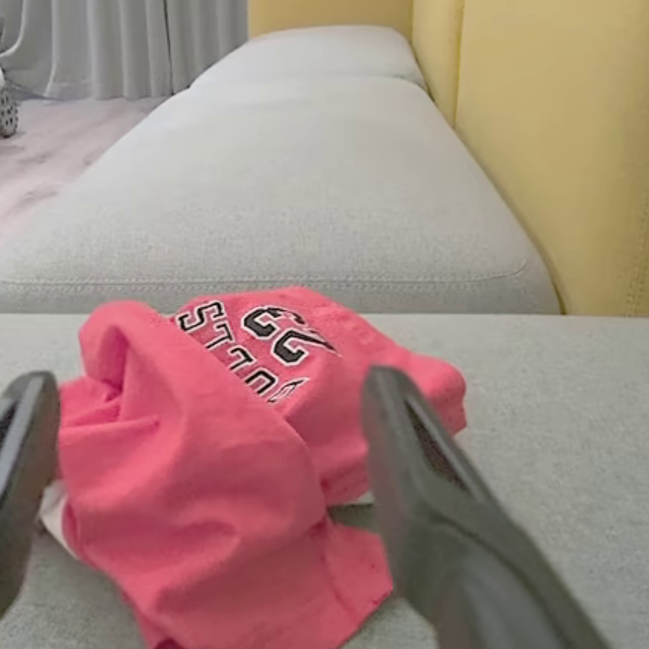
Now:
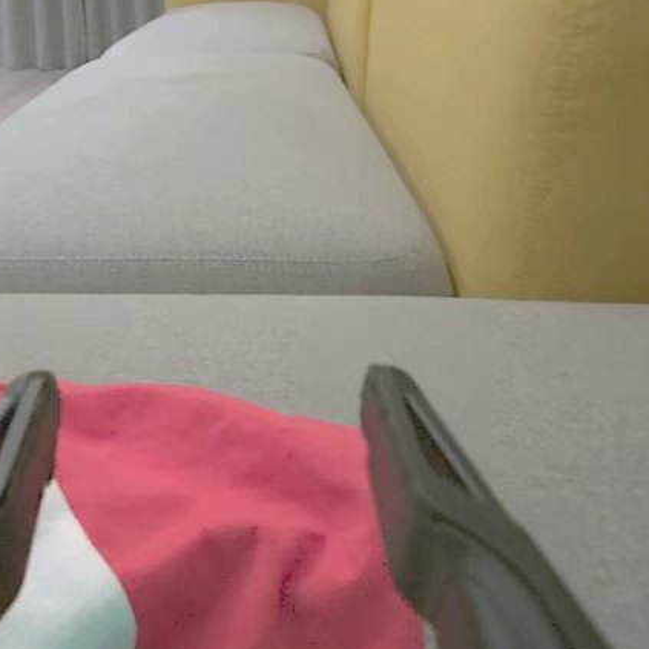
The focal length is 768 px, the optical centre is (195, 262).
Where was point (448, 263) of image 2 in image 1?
[555, 280]
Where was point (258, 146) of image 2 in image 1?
[358, 170]
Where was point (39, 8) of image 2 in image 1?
[125, 39]
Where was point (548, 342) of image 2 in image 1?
out of view
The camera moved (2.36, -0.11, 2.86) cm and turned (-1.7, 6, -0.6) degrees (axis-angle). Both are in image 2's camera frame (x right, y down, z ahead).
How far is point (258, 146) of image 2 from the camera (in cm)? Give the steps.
Match in image 1: (358, 170)
Lens distortion: small
With the camera's turn undone = (358, 170) rotated by (1.7, -6, 0.6) degrees = (277, 150)
Disparity in x = 277 − 258 = 19 px
Pixels from centre = 277 − 195 = 82 px
Depth = (focal length × move right − pixels from centre × move ahead) ÷ disparity = (768 × 2.36 − 82 × 2.86) ÷ 19 = (1812.48 − 234.52) ÷ 19 = 1577.96 ÷ 19 = 83.1 cm
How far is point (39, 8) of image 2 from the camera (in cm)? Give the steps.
Match in image 1: (125, 39)
Lens distortion: small
With the camera's turn undone = (125, 39) rotated by (1.7, -6, 0.6) degrees = (44, 9)
Disparity in x = 44 − 39 = 5 px, too small to triangulate
Depth by eye ≈ 371.8 cm
